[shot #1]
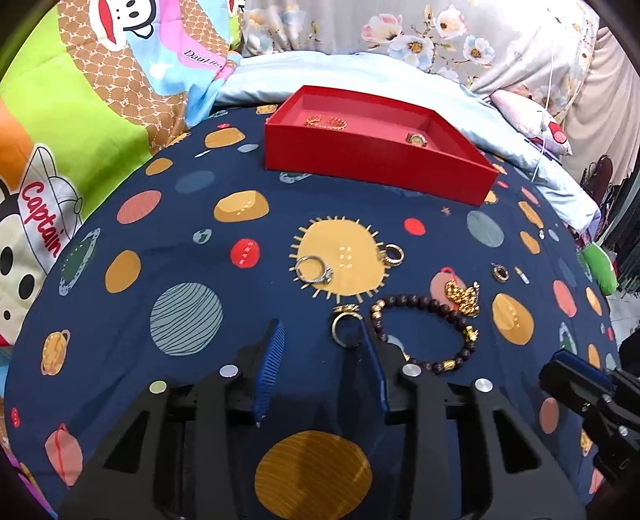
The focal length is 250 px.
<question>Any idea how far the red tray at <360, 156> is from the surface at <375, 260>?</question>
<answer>10.2 centimeters.</answer>
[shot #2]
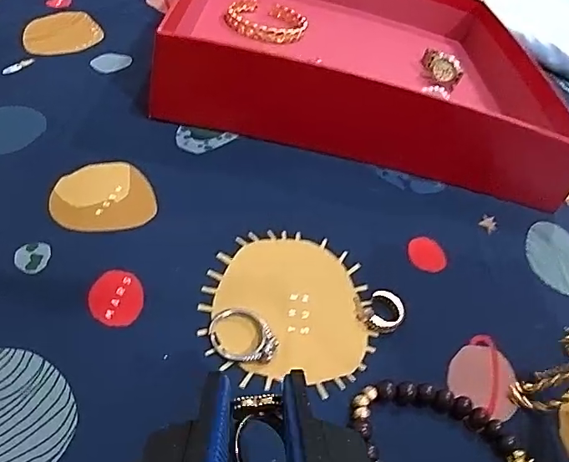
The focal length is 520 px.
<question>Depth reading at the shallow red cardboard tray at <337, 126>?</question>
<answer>24.7 centimeters.</answer>
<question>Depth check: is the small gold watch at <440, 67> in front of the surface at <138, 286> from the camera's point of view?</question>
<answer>No.</answer>
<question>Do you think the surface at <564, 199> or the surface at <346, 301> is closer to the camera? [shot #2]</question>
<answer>The surface at <346, 301>.</answer>
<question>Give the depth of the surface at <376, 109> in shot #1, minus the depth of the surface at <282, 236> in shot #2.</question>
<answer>14.9 centimeters.</answer>
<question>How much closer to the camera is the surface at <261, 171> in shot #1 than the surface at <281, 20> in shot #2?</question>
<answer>14.2 centimeters.</answer>
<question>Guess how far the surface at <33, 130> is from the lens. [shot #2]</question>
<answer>22.6 centimeters.</answer>
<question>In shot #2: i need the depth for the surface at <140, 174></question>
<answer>22.2 centimeters.</answer>
